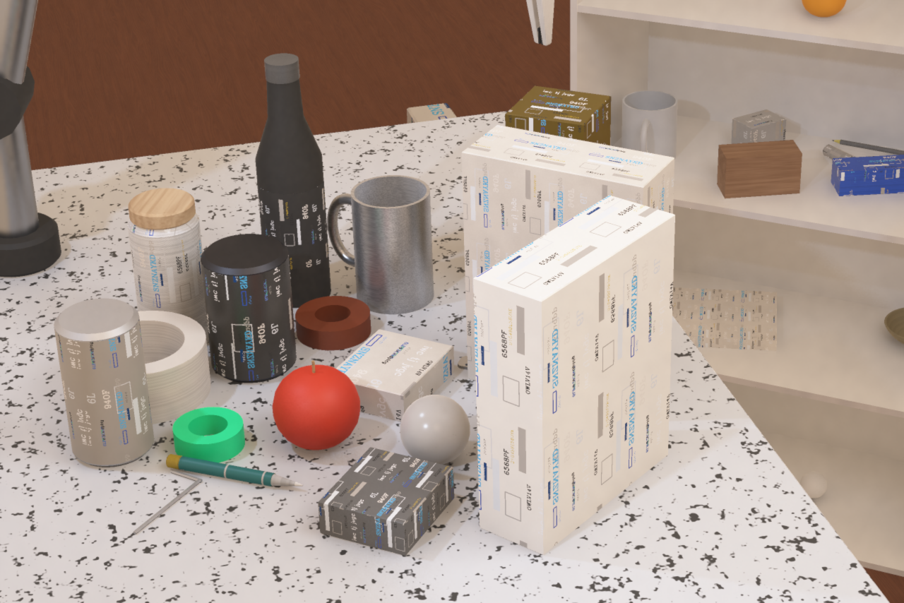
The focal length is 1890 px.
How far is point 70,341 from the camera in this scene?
1.45m

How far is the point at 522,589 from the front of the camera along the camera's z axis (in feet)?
4.43

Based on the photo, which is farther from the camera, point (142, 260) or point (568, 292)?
point (142, 260)

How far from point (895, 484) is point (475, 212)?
1704 mm

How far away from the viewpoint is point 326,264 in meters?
1.74

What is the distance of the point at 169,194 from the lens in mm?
1641

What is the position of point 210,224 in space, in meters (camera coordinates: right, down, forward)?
(-0.243, -0.077, 1.894)

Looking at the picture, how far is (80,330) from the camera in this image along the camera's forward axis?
1453mm

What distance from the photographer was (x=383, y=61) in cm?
480.8

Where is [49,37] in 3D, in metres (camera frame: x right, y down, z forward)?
(-1.074, -0.706, 5.041)

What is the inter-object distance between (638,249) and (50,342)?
594 mm

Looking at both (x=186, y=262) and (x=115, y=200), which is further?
(x=115, y=200)

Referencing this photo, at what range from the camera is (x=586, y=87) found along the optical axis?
2.75 m

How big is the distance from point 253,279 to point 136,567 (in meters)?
0.29

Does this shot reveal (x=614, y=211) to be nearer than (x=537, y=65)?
Yes

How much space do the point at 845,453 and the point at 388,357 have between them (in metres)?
1.70

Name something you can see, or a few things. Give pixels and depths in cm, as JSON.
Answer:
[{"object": "box", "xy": [397, 371], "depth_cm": 157.3}]

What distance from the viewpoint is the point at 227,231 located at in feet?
6.17
